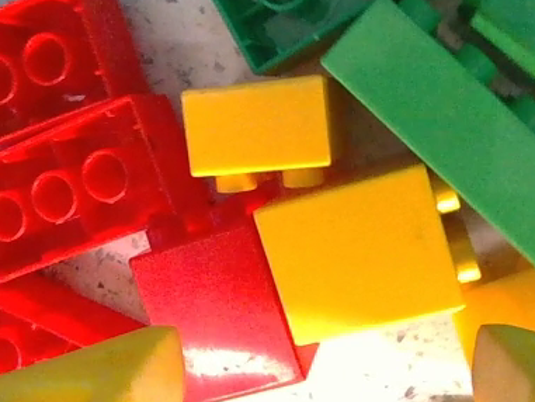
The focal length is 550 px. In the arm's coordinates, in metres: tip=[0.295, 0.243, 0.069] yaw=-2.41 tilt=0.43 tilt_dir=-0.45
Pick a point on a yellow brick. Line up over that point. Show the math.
Yellow brick: at (353, 250)
Where the gripper would land: (347, 305)
Offset right in the image ≈ 0.001 m
Offset up in the image ≈ 0.011 m
Image right, in the arm's axes = (cos(yaw), sin(yaw)) = (cos(-2.41), sin(-2.41)) = (-0.744, -0.668)
Image up, in the arm's axes = (-sin(yaw), cos(yaw)) = (0.668, -0.744)
Move = offset right × image right + offset up × image up = 0.001 × (-0.744, -0.668) + 0.011 × (0.668, -0.744) = (0.007, -0.009) m
Goal = tip + move = (0.295, 0.243) + (0.007, -0.009) = (0.302, 0.234) m
Distance to move = √(0.007² + (-0.009)²) = 0.011 m
Lined up before moving (within 0.02 m)? 0.011 < 0.02, so yes
